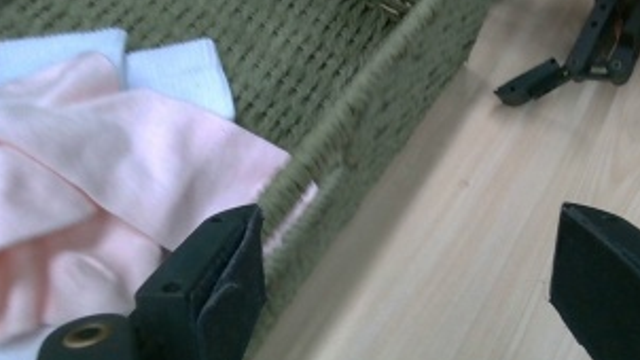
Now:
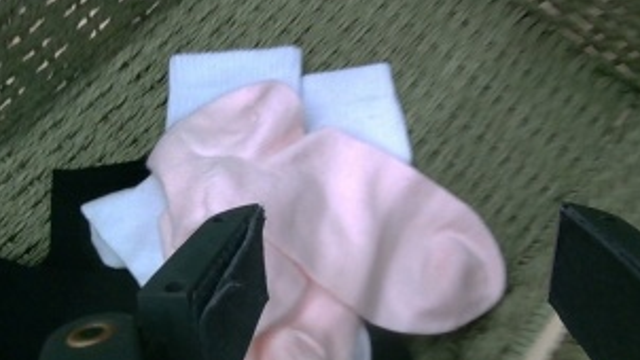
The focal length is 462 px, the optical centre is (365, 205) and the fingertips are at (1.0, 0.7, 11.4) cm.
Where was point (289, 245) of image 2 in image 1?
[68, 170]
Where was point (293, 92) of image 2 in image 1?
[110, 62]
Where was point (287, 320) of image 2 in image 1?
[69, 243]
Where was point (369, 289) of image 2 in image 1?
[173, 223]
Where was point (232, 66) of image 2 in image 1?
[55, 47]
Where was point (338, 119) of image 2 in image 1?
[162, 88]
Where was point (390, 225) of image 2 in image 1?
[206, 171]
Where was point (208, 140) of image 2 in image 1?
[10, 98]
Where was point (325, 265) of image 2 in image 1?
[118, 196]
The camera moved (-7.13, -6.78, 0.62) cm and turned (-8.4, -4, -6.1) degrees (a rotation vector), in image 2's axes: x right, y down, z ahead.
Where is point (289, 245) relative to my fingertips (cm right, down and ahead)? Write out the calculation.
Match in image 1: (68, 170)
Lens distortion: small
With the camera's turn undone = (68, 170) rotated by (8.4, 4, 6.1) degrees = (113, 74)
Disparity in x = 113 - 289 = -176 px
Pixels from centre = 113 - 365 = -252 px
Depth = (focal length × move right - pixels from centre × move ahead) / disparity = (462 × (-7.13) - (-252) × 0.62) / (-176) = (-3294.06 - (-156.24)) / (-176) = -3137.82 / (-176) = 17.8 cm
Right of the camera = (x - centre x) × depth / focal length = (289 - 365) × 17.8 / 462 = -2.9 cm
Down from the camera = (y - centre y) × depth / focal length = (245 - 205) × 17.8 / 462 = 1.5 cm
Offset = (right, down, depth) - fingertips = (-2.9, 1.5, 17.8) - (1.0, 0.7, 11.4) = (-3.9, 0.8, 6.4) cm
Between the fingers? no
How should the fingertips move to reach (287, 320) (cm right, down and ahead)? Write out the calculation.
Match in image 1: (69, 243)
Lens distortion: small
With the camera's turn undone = (69, 243) rotated by (8.4, 4, 6.1) degrees = (113, 146)
Disparity in x = 113 - 287 = -174 px
Pixels from centre = 113 - 365 = -252 px
Depth = (focal length × move right - pixels from centre × move ahead) / disparity = (462 × (-7.13) - (-252) × 0.62) / (-174) = (-3294.06 - (-156.24)) / (-174) = -3137.82 / (-174) = 18.0 cm
Right of the camera = (x - centre x) × depth / focal length = (287 - 365) × 18.0 / 462 = -3.0 cm
Down from the camera = (y - centre y) × depth / focal length = (320 - 205) × 18.0 / 462 = 4.5 cm
Offset = (right, down, depth) - fingertips = (-3.0, 4.5, 18.0) - (1.0, 0.7, 11.4) = (-4.0, 3.8, 6.6) cm
Between the fingers? no
